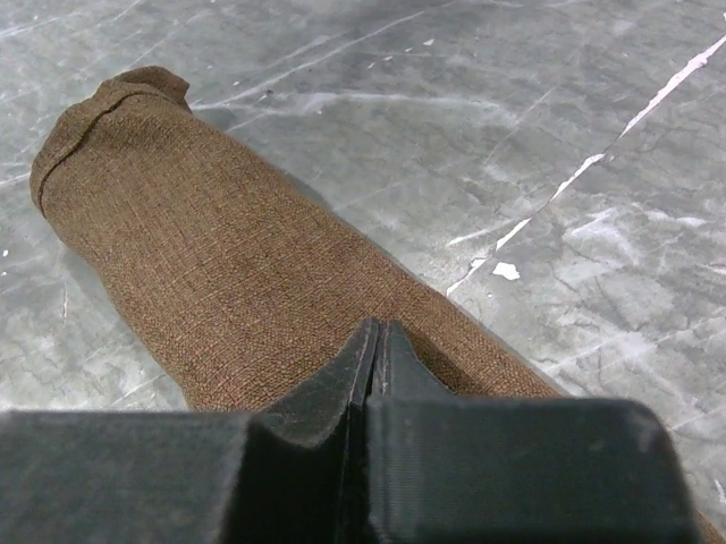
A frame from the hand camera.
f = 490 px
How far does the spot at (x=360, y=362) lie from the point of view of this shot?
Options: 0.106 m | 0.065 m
0.106 m
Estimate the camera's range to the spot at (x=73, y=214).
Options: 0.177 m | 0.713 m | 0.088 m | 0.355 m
0.177 m
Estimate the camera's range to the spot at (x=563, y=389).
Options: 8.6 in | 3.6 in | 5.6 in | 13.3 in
5.6 in
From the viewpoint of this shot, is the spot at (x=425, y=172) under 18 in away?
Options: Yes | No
Yes
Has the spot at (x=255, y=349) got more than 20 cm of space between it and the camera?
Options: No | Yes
No
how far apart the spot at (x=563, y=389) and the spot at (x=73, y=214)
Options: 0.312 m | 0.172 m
0.172 m
